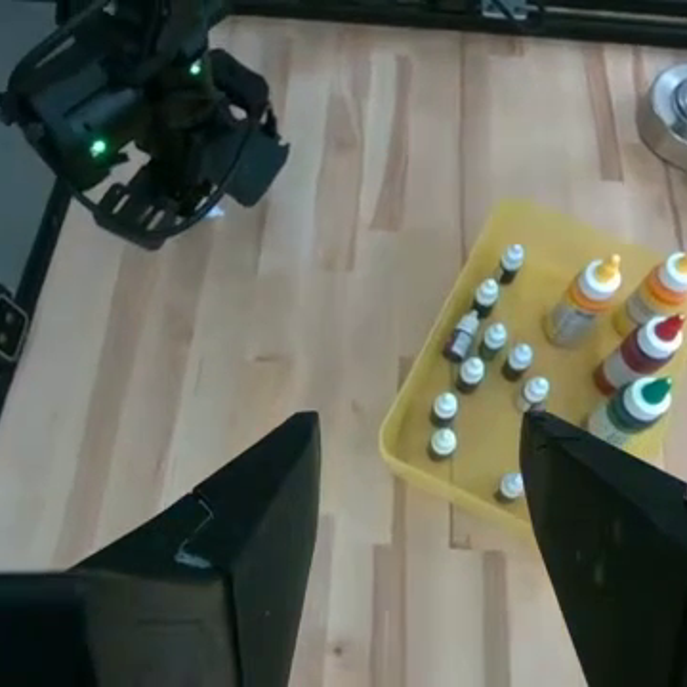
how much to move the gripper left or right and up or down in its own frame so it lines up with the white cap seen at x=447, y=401 45 mm right, 157 mm down
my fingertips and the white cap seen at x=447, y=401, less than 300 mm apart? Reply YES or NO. NO
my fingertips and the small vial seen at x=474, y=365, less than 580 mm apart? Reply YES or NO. YES
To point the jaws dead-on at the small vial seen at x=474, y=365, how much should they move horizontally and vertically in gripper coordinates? 68 mm right, 136 mm down
